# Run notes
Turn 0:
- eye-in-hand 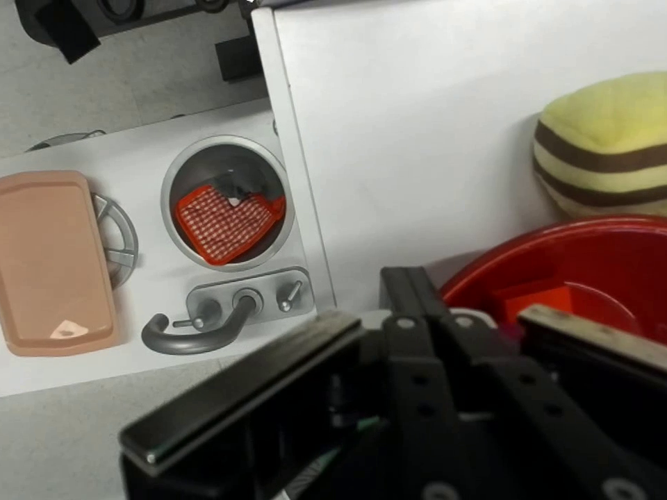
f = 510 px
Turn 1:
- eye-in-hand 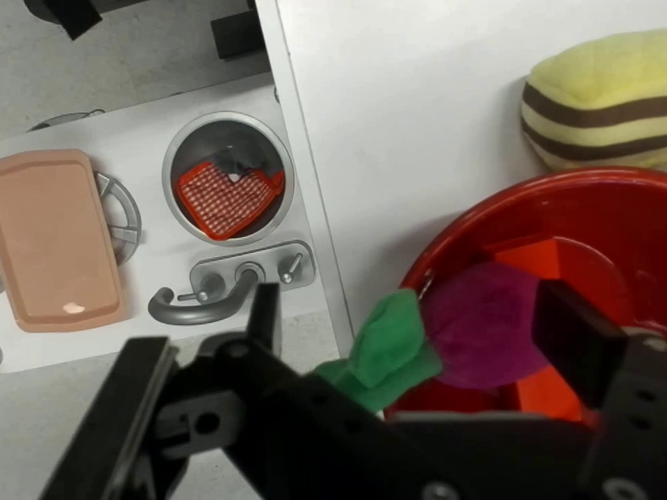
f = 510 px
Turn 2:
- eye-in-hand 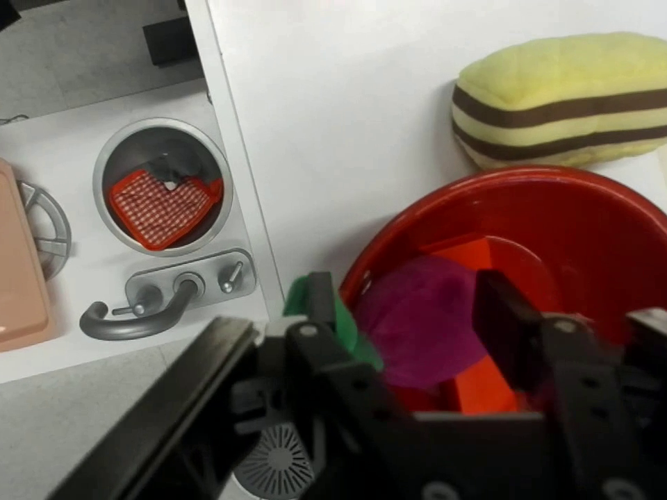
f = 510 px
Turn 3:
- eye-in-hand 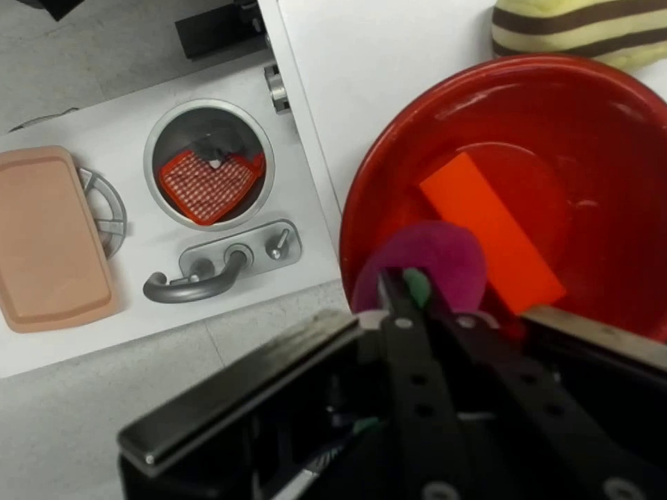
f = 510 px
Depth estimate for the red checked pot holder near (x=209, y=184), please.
About 643 mm.
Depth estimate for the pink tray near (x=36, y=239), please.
About 620 mm.
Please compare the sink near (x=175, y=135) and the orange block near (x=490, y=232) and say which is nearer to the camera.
The orange block.
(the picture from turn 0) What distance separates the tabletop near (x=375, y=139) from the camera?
About 217 mm.
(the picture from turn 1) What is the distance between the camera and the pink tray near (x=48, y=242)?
About 619 mm.
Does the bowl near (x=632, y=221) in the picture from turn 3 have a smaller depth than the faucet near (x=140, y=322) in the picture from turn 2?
Yep.
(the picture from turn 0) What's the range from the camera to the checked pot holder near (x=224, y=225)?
About 619 mm.
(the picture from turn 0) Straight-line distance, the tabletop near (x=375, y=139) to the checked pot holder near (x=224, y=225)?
About 430 mm.
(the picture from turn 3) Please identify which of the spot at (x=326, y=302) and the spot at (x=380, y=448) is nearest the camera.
The spot at (x=380, y=448).
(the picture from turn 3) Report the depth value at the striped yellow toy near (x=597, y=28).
About 206 mm.
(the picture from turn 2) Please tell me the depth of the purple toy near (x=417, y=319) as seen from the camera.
About 190 mm.
